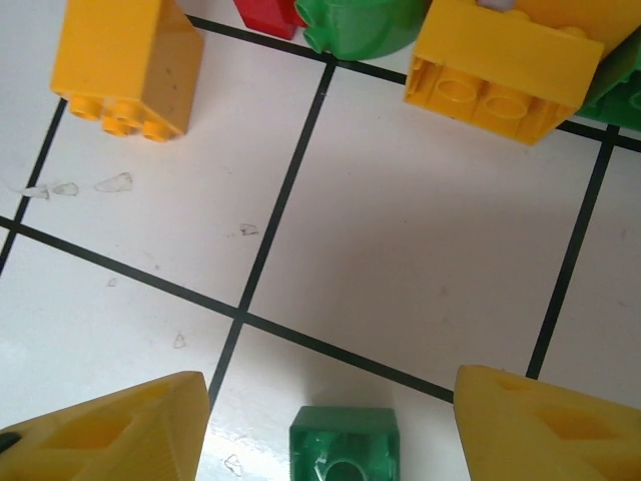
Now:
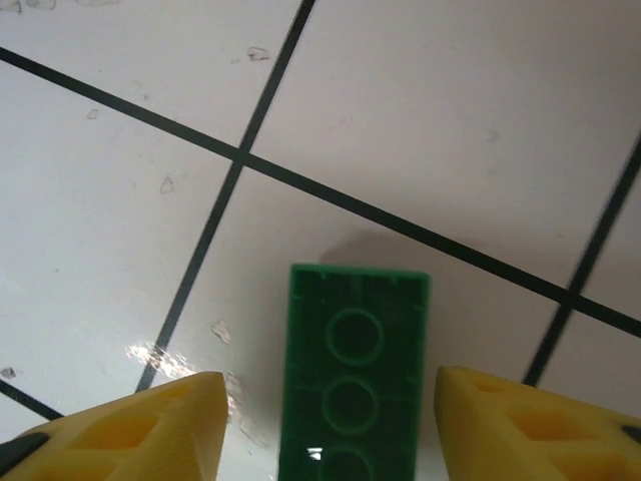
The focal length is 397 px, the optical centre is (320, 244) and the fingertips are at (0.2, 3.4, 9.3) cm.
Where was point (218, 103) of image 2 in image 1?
[218, 271]
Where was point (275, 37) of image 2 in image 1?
[262, 216]
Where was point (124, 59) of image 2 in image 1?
[137, 235]
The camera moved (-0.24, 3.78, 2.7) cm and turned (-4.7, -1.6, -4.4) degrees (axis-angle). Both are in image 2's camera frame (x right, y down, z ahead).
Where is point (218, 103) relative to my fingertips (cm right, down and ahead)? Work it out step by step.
Match in image 1: (218, 271)
Lens distortion: small
With the camera's turn undone = (218, 271) rotated by (4.7, 1.6, 4.4) degrees = (229, 231)
Parallax in y = 231 - 103 = 128 px
Pixels from centre = 231 - 244 = -13 px
Depth = (focal length * move down - pixels from centre * move ahead) / parallax = (397 * 3.78 - (-13) * 2.7) / 128 = (1500.66 - (-35.1)) / 128 = 1535.76 / 128 = 12.0 cm
Right of the camera = (x - centre x) * depth / focal length = (218 - 320) * 12.0 / 397 = -3.1 cm
Down from the camera = (y - centre y) * depth / focal length = (103 - 244) * 12.0 / 397 = -4.3 cm
Offset = (right, down, depth) - fingertips = (-3.1, -4.3, 12.0) - (0.2, 3.4, 9.3) = (-3.3, -7.7, 2.7) cm
Is that point where the fingertips would close? no
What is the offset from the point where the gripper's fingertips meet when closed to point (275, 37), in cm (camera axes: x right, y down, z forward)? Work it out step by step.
Match in image 1: (262, 216)
Lens distortion: small
With the camera's turn undone = (262, 216) rotated by (4.7, 1.6, 4.4) degrees = (276, 179)
Parallax in y = 179 - 37 = 142 px
Pixels from centre = 179 - 244 = -65 px
Depth = (focal length * move down - pixels from centre * move ahead) / parallax = (397 * 3.78 - (-65) * 2.7) / 142 = (1500.66 - (-175.5)) / 142 = 1676.16 / 142 = 11.8 cm
Right of the camera = (x - centre x) * depth / focal length = (275 - 320) * 11.8 / 397 = -1.3 cm
Down from the camera = (y - centre y) * depth / focal length = (37 - 244) * 11.8 / 397 = -6.2 cm
Offset = (right, down, depth) - fingertips = (-1.3, -6.2, 11.8) - (0.2, 3.4, 9.3) = (-1.5, -9.6, 2.5) cm
Is that point where the fingertips would close? no
